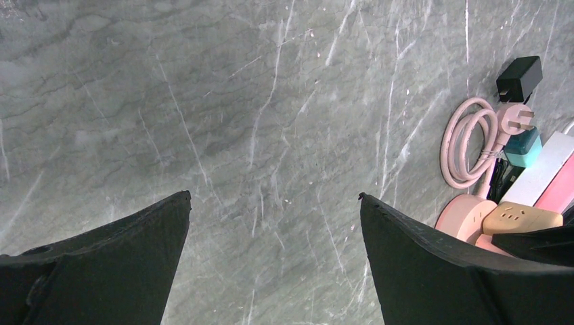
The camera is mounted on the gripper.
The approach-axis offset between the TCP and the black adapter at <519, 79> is 0.213 meters.
